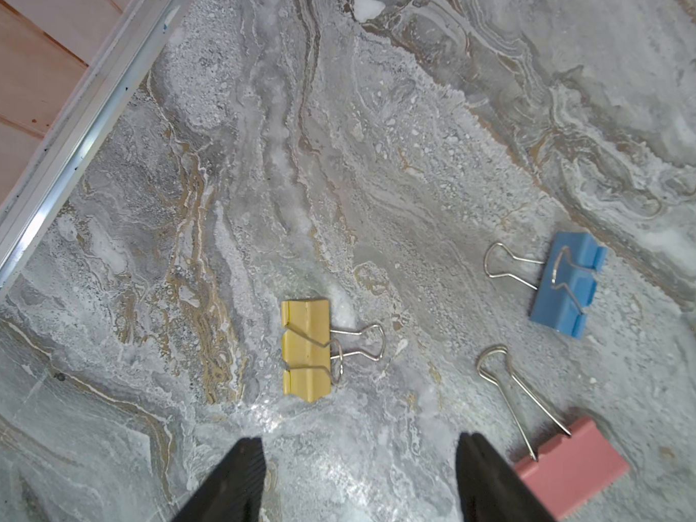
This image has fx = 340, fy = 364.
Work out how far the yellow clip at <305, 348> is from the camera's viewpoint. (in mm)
186
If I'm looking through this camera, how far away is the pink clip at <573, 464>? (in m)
0.17
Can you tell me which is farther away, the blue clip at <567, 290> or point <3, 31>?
point <3, 31>
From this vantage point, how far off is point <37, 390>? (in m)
0.22
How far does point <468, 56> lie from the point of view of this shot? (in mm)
202
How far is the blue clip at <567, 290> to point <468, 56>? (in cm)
14
